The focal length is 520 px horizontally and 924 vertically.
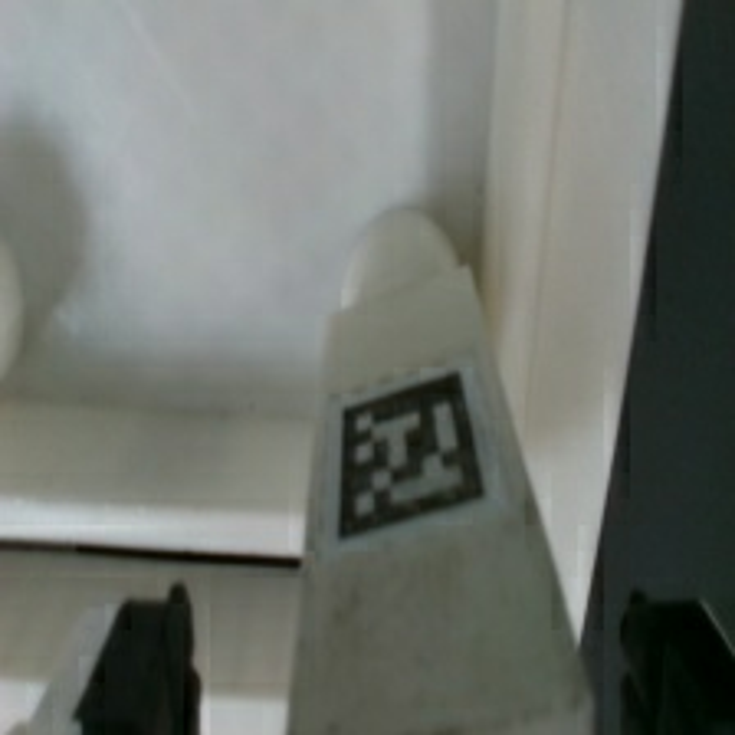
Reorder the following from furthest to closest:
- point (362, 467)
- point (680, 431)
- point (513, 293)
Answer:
point (680, 431)
point (513, 293)
point (362, 467)

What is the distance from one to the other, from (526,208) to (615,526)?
0.08 metres

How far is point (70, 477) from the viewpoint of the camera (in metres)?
0.13

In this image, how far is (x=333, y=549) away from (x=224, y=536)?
67 mm

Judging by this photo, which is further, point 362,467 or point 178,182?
point 178,182

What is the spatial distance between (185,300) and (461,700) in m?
0.10

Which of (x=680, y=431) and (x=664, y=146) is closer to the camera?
(x=664, y=146)

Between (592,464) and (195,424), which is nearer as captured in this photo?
(592,464)

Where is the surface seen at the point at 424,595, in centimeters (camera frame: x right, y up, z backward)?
(0.6, -1.6, -6.2)

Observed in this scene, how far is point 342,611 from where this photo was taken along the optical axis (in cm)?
6.4

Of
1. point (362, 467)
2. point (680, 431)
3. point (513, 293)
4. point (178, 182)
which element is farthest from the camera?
point (680, 431)

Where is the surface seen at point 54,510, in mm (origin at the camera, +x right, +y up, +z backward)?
(-79, -21, -128)

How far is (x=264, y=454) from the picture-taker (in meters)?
0.14

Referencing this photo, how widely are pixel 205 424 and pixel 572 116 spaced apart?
10.0cm

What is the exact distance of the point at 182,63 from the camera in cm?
11.9

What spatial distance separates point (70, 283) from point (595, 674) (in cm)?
17.0

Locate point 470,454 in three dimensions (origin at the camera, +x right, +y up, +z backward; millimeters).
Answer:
(14, -8, -74)

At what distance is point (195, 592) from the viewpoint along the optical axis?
0.15 meters

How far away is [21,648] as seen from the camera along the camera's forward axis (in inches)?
5.61

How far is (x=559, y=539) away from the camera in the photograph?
0.400 feet

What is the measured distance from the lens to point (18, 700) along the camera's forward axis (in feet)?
0.46

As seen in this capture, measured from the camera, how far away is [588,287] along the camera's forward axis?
0.10 m

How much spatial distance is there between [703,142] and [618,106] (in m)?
0.05
